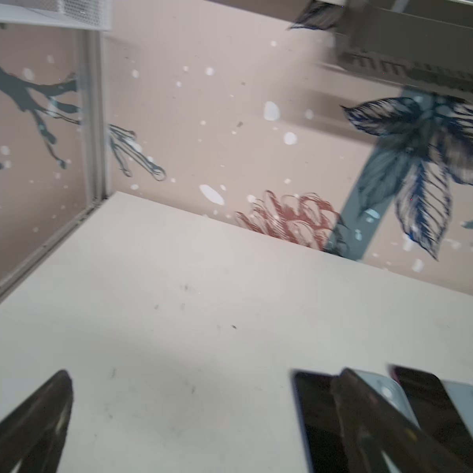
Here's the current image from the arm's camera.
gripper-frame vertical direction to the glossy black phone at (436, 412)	Down.
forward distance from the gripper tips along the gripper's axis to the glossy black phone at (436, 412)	14.8cm.
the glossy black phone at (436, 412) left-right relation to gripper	Right.
